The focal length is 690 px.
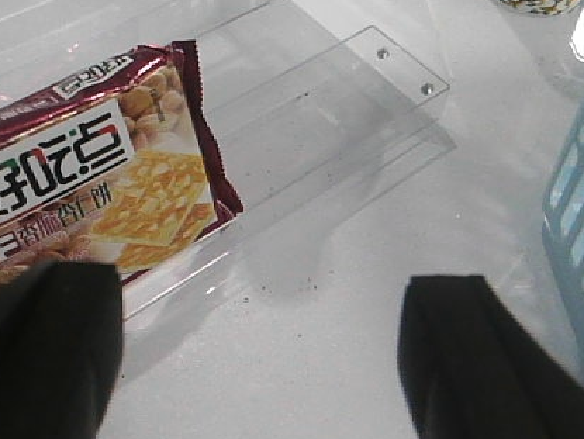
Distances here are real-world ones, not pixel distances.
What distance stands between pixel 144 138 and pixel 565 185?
0.782ft

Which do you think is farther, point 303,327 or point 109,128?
point 303,327

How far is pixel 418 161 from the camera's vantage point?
0.465 meters

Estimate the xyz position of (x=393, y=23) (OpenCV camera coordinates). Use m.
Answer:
(0.081, -0.157, 0.543)

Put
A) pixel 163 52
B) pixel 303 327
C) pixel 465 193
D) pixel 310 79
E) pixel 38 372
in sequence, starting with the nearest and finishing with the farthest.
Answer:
pixel 38 372 < pixel 163 52 < pixel 303 327 < pixel 465 193 < pixel 310 79

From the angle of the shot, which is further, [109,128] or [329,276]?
[329,276]

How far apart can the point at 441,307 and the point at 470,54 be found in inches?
18.07

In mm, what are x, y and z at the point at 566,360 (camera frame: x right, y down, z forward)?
(150, 77, 394)

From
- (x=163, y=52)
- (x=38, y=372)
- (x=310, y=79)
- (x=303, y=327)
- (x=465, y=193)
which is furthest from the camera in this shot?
(x=310, y=79)

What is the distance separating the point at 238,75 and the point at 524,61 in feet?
0.715

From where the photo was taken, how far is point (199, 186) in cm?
37.6

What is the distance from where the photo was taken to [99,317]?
0.331 feet

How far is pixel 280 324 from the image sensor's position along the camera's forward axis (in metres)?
0.394

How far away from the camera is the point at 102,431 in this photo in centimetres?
35.7

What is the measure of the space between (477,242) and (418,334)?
1.119 feet

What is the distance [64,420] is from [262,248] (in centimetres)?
34.0

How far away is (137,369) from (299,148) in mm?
179

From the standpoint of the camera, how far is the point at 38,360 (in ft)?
0.294

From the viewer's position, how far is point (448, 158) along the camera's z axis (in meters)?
0.467

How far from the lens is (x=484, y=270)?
0.421 m

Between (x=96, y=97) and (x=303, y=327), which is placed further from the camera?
(x=303, y=327)

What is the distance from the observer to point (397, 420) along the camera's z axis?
36.9cm

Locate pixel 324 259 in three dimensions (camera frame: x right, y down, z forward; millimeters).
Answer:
(19, 24, 419)
